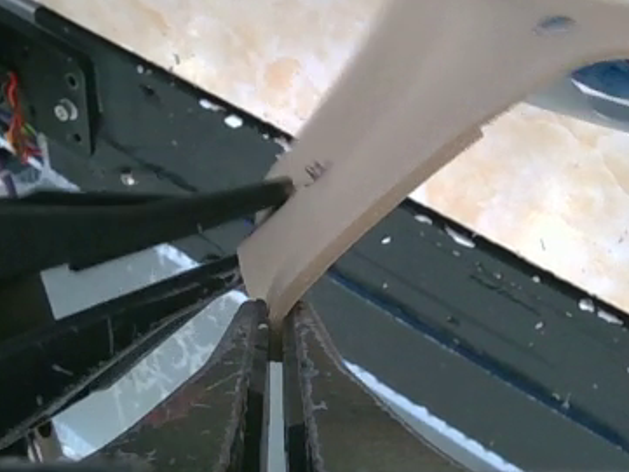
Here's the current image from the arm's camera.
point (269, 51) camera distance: 33.5 cm
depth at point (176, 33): 36.4 cm
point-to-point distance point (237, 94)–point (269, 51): 3.6 cm
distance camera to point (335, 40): 31.1 cm
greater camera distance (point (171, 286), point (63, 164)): Point (63, 164)
